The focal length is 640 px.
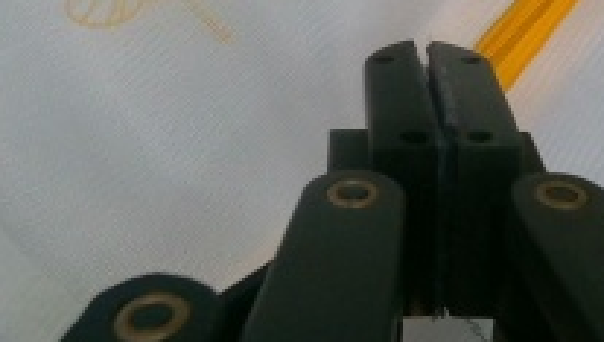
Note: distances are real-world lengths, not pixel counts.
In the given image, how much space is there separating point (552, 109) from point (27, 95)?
99 millimetres

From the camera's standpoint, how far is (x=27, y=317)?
4.66 inches

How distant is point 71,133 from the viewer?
12.2cm

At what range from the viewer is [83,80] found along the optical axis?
0.124 meters

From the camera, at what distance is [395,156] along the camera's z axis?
0.081 meters

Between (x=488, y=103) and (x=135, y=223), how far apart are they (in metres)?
0.067

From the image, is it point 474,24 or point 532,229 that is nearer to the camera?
point 532,229

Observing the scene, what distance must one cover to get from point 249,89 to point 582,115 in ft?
0.210

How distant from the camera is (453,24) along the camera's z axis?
12.2cm

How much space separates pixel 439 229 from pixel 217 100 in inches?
2.17

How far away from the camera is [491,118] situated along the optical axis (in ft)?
0.272

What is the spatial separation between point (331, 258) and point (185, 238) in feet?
0.187

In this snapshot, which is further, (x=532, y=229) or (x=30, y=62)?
(x=30, y=62)

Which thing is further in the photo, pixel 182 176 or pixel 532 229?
pixel 182 176

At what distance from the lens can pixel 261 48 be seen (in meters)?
0.123

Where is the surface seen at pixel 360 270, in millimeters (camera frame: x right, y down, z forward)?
(6, 10, 64)

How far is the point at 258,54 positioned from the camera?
123mm

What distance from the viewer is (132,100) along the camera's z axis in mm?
123

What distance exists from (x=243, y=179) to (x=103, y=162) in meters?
0.026

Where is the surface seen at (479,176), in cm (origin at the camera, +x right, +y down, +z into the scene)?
(2.3, 0.1, 7.9)

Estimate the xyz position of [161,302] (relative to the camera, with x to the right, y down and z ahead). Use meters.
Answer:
(-0.013, 0.013, 0.065)
